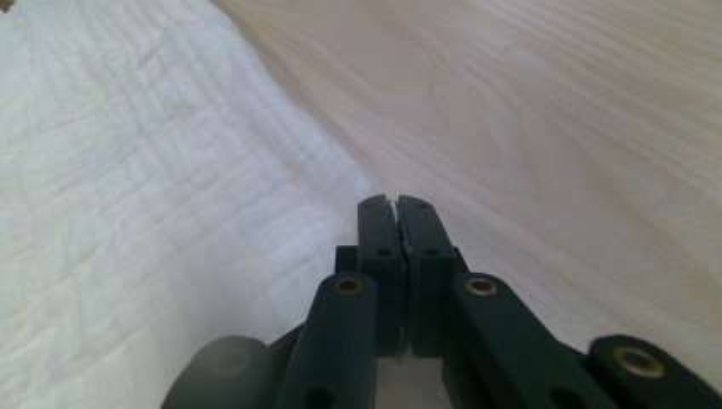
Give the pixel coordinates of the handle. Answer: Handle not visible
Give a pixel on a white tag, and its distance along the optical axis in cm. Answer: No white tag in this image
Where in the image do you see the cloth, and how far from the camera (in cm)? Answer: (154, 179), 14.0cm
